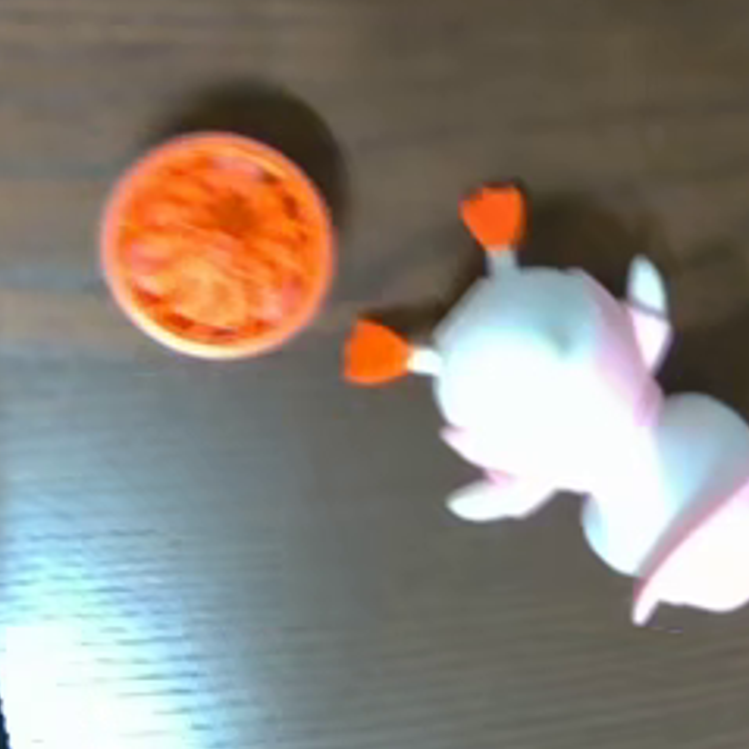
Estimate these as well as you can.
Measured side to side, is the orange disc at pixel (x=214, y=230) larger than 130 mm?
No.
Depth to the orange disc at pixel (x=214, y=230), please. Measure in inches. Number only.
9.2
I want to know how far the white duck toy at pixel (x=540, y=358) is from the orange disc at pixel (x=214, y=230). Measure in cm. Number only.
8.1
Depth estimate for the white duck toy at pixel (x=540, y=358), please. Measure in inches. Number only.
9.3
